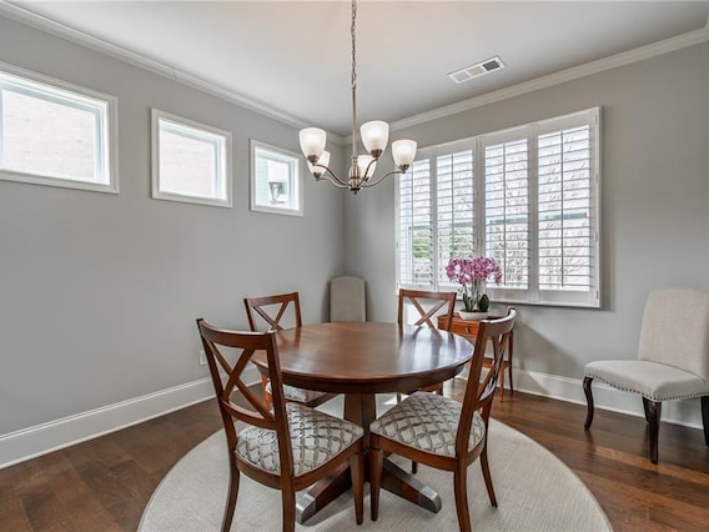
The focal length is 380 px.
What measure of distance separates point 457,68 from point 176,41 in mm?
2184

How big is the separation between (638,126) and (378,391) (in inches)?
117

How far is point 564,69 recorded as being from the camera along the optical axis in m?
3.20

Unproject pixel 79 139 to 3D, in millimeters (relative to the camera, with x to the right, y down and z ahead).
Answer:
(-1983, -912, 2651)

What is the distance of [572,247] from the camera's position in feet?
10.5

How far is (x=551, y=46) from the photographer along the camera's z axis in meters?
2.85

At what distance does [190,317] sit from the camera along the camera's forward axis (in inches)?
129

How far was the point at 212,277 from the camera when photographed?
3.45 metres

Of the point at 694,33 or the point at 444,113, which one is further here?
the point at 444,113

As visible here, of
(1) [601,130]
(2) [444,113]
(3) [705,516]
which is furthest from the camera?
(2) [444,113]

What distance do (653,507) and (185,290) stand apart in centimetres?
338

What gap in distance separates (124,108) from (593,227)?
12.6 feet

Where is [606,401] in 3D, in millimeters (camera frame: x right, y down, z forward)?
(2036, 1098, 3107)

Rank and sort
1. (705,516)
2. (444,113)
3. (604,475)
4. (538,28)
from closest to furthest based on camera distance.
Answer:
1. (705,516)
2. (604,475)
3. (538,28)
4. (444,113)

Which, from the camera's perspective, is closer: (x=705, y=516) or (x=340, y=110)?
(x=705, y=516)

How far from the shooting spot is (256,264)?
3825 millimetres

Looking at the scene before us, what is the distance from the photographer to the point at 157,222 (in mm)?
3036

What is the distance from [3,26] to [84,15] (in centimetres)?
47

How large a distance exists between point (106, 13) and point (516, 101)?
3294 mm

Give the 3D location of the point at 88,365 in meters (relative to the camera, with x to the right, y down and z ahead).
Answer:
(-1.91, 0.71, 2.64)

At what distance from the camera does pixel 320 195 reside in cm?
458

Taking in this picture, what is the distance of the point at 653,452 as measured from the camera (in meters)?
2.29
